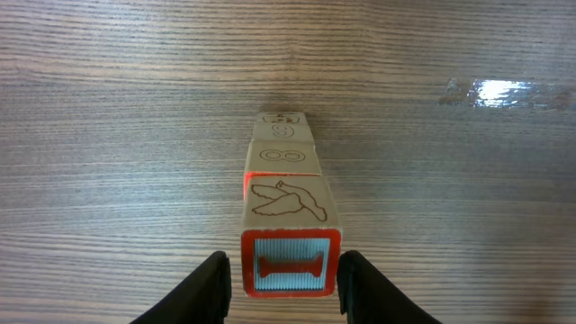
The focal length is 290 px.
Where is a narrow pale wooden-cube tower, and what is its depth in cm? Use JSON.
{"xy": [291, 224], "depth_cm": 8.4}
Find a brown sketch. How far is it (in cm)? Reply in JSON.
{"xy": [292, 198], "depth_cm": 9.6}
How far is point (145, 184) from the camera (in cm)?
21.1
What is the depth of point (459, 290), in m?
0.277
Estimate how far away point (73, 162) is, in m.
0.201
